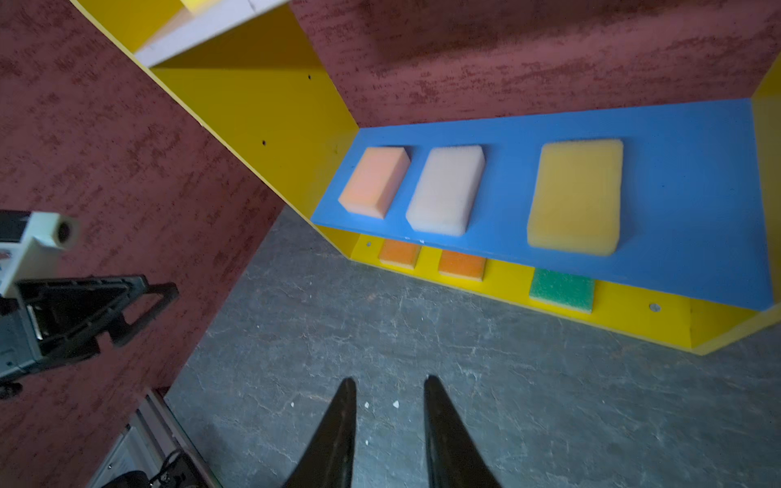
Input: I need the distance from the fingertips to the small yellow sponge at (x=576, y=205).
Output: 25.1cm
